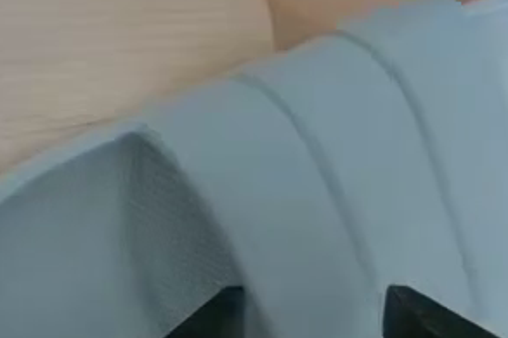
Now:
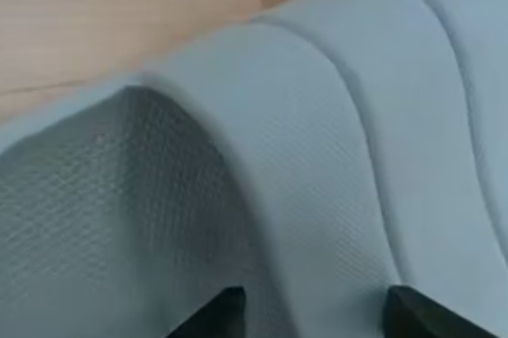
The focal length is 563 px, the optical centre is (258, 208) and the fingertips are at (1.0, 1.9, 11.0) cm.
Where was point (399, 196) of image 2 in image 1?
[366, 226]
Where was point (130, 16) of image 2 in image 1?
[150, 64]
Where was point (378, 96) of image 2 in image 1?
[338, 150]
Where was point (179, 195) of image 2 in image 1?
[172, 221]
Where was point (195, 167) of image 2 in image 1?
[184, 199]
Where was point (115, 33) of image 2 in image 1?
[135, 79]
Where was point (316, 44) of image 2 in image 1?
[285, 104]
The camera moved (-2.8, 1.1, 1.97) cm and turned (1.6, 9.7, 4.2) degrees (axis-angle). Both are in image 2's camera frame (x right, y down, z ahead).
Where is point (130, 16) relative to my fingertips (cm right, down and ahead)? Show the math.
Match in image 1: (150, 64)
Lens distortion: small
With the camera's turn undone = (150, 64) rotated by (-1.6, -9.7, -4.2) degrees = (38, 86)
Disparity in x = 38 - 130 = -92 px
Pixels from centre = 38 - 258 = -220 px
Depth = (focal length × move right - pixels from centre × move ahead) / disparity = (563 × (-2.8) - (-220) × 1.97) / (-92) = (-1576.4 - (-433.4)) / (-92) = -1143 / (-92) = 12.4 cm
Right of the camera = (x - centre x) × depth / focal length = (130 - 258) × 12.4 / 563 = -2.8 cm
Down from the camera = (y - centre y) × depth / focal length = (16 - 208) × 12.4 / 563 = -4.2 cm
From the fingertips = (right, down, depth) - fingertips = (-2.8, -4.2, 12.4) - (1.0, 1.9, 11.0) = (-3.8, -6.1, 1.4) cm
Between the fingers? no
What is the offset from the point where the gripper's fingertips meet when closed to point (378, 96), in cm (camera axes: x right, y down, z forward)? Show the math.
Match in image 1: (338, 150)
Lens distortion: small
With the camera's turn undone = (338, 150) rotated by (-1.6, -9.7, -4.2) degrees = (238, 164)
Disparity in x = 238 - 378 = -140 px
Pixels from centre = 238 - 258 = -20 px
Depth = (focal length × move right - pixels from centre × move ahead) / disparity = (563 × (-2.8) - (-20) × 1.97) / (-140) = (-1576.4 - (-39.4)) / (-140) = -1537 / (-140) = 11.0 cm
Right of the camera = (x - centre x) × depth / focal length = (378 - 258) × 11.0 / 563 = 2.3 cm
Down from the camera = (y - centre y) × depth / focal length = (96 - 208) × 11.0 / 563 = -2.2 cm
From the fingertips = (right, down, depth) - fingertips = (2.3, -2.2, 11.0) - (1.0, 1.9, 11.0) = (1.3, -4.1, 0.0) cm
Between the fingers? no
